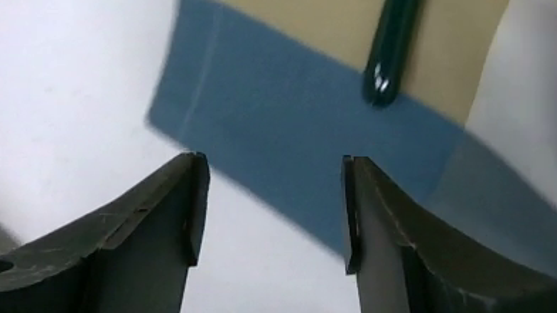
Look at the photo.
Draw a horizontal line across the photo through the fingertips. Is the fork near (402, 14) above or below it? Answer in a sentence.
The fork near (402, 14) appears above the fingertips in the photo.
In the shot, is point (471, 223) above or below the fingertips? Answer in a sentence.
In the shot, point (471, 223) is below the fingertips.
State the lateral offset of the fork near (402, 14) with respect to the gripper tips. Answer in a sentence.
Lining my fingers up with the fork takes a sideways move of 4.6 centimeters right.
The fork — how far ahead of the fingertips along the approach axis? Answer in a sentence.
The forward offset of the fork from the gripper's fingertips along the gripper's pointing direction is 7.6 centimeters.
